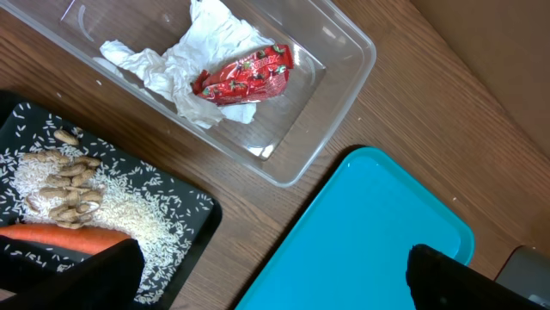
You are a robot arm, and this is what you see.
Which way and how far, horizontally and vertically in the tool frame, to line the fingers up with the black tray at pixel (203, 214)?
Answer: 97 millimeters to the left; 159 millimeters down.
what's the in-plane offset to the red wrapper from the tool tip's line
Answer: 28 millimeters to the left; 11 millimeters up.
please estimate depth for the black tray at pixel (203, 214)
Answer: 367 millimeters.
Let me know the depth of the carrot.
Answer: 317 millimeters.
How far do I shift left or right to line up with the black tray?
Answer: 97 millimeters to the left.
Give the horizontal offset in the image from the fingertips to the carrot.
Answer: 215 millimeters to the left.
